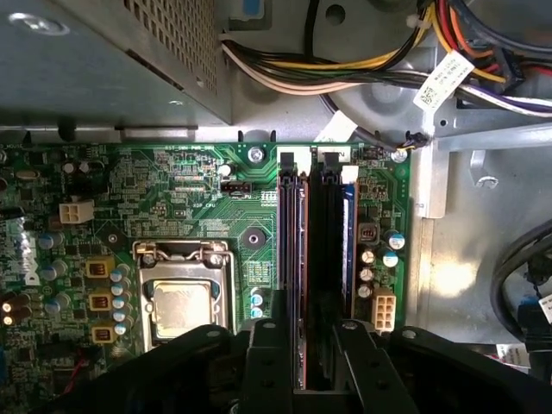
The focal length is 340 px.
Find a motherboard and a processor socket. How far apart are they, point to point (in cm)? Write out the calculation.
Motherboard: pixel (136, 245), depth ≈ 17.6 cm
Processor socket: pixel (186, 276), depth ≈ 17.8 cm
Difference in the image plane ≈ 3.0 cm
Depth difference = 17.8 - 17.6 = 0.2 cm
Distance = sqrt(difference in the image plane^2 + depth difference^2) = sqrt(3.0^2 + 0.2^2) = 3.0 cm
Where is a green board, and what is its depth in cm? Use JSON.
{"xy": [153, 191], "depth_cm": 17.6}
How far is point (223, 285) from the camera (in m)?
0.178
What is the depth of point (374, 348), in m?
0.098
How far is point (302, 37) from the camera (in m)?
0.172
